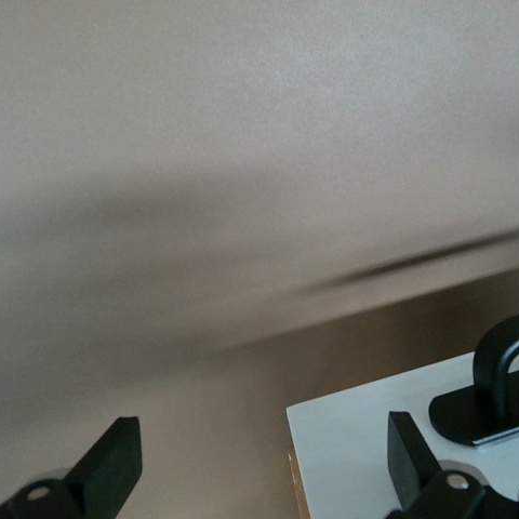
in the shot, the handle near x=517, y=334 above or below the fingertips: above
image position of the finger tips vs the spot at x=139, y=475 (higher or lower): higher
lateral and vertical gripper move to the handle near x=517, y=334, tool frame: right: 10.0 centimetres, up: 3.4 centimetres
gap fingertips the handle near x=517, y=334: 10.6 centimetres
